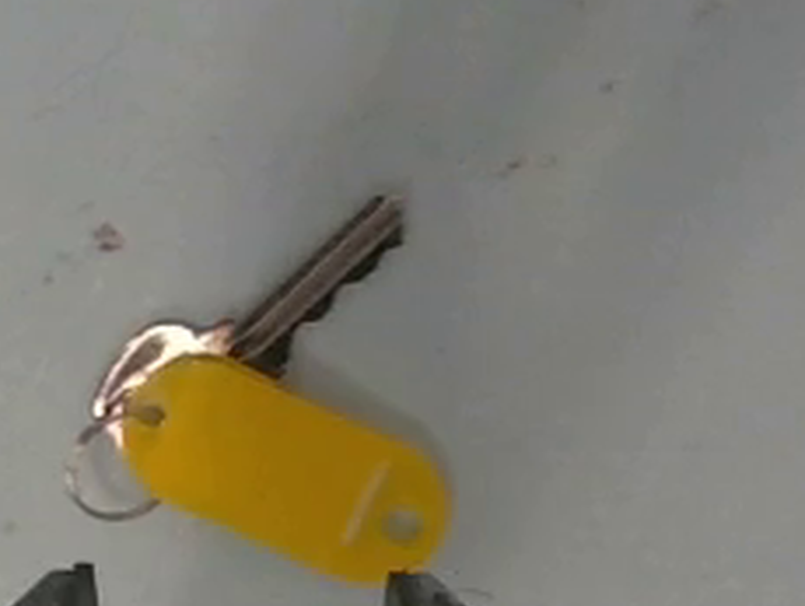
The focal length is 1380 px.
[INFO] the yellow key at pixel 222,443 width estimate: 22 mm
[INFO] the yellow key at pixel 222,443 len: 49 mm
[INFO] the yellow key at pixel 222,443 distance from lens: 194 mm
